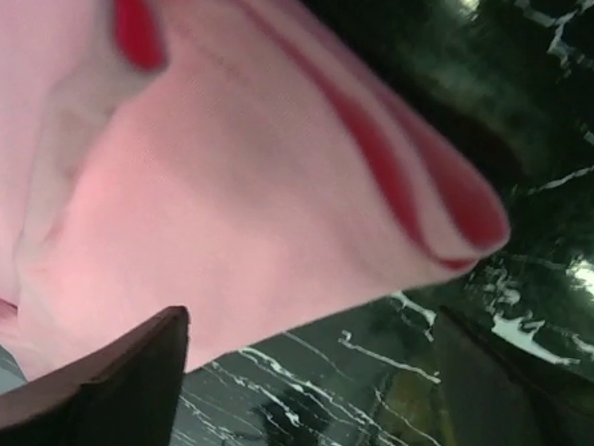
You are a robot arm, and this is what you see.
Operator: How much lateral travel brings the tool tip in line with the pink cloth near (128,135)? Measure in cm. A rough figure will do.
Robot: 6 left
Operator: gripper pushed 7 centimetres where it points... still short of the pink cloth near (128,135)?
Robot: No.
